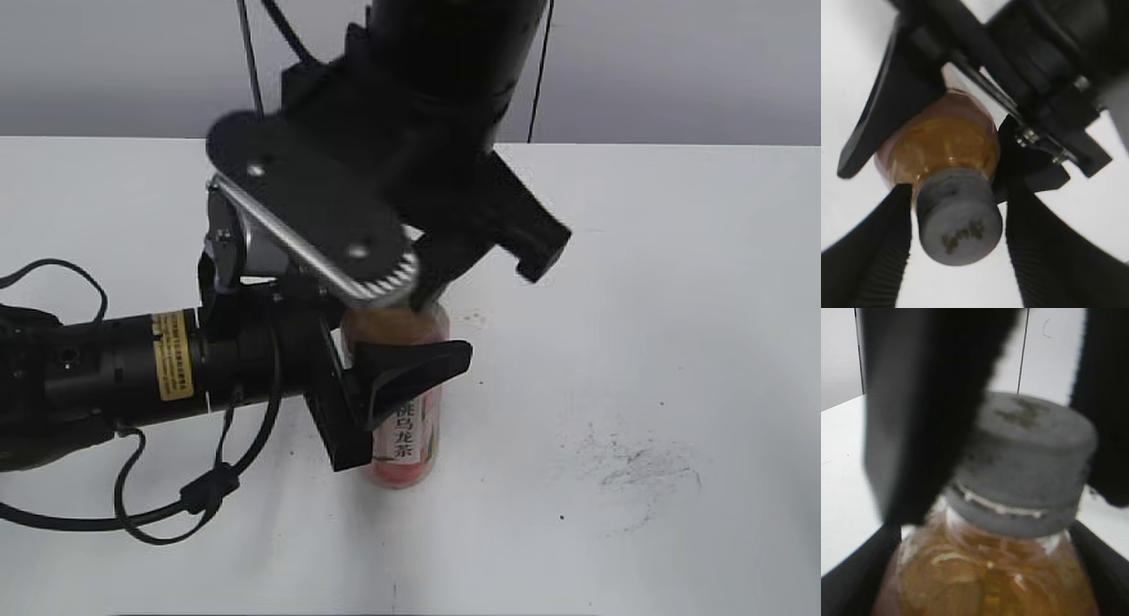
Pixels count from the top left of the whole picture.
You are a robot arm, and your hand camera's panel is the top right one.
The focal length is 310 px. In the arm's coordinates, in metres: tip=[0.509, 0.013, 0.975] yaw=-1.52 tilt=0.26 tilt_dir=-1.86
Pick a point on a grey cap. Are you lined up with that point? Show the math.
Grey cap: at (960, 227)
Spot straight below the gripper: (961, 208)
Gap right in the picture ≈ -0.005 m
Gap up in the picture ≈ 0.006 m, ignoring height (the point only appears below the landing spot because of the viewpoint)
Picture right, in the arm's axes = (cos(yaw), sin(yaw)) = (cos(-1.52), sin(-1.52)) = (0.051, -0.999)
Picture up, in the arm's axes = (-sin(yaw), cos(yaw)) = (0.999, 0.051)
Move = gap right × picture right + gap up × picture up = -0.005 × (0.051, -0.999) + 0.006 × (0.999, 0.051) = (0.006, 0.005) m
Target = tip + move = (0.509, 0.013) + (0.006, 0.005) = (0.515, 0.018) m
Distance to move = √(0.006² + 0.005²) = 0.008 m
Lined up (within 0.02 m)? 0.008 < 0.02, so yes
